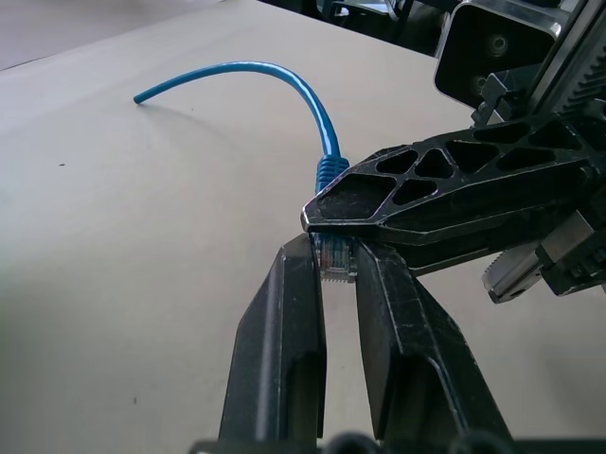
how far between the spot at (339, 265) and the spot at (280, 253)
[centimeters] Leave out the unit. 1.6
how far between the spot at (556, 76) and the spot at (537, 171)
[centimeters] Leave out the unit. 3.6
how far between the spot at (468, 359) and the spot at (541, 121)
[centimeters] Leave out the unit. 7.3
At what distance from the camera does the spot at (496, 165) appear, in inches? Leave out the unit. 3.4
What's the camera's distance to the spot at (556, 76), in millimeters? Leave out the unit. 102
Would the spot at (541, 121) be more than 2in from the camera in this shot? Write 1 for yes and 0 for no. 1
